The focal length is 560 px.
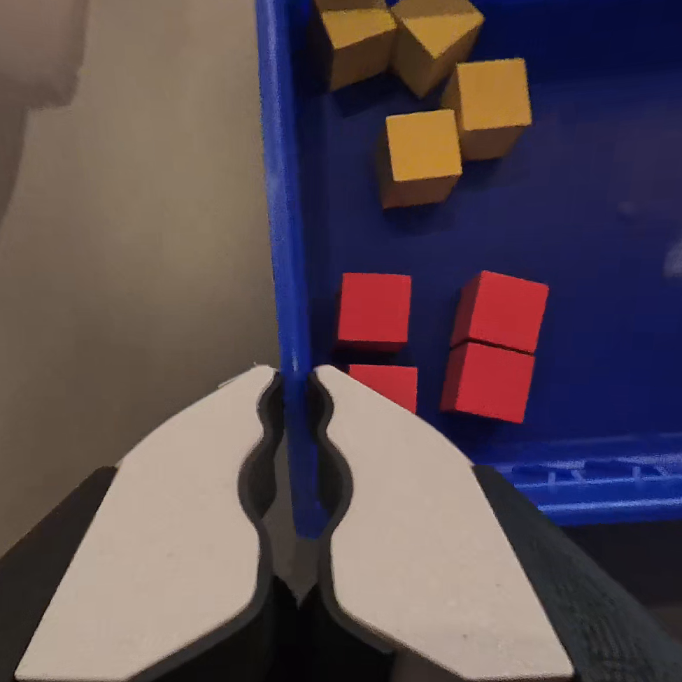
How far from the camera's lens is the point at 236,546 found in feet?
0.248

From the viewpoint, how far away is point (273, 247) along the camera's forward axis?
0.463 ft

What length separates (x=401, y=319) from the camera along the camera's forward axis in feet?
0.698

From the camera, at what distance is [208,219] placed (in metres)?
0.237

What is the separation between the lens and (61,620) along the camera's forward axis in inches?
2.47

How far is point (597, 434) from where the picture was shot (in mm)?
239

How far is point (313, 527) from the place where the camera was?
139 mm
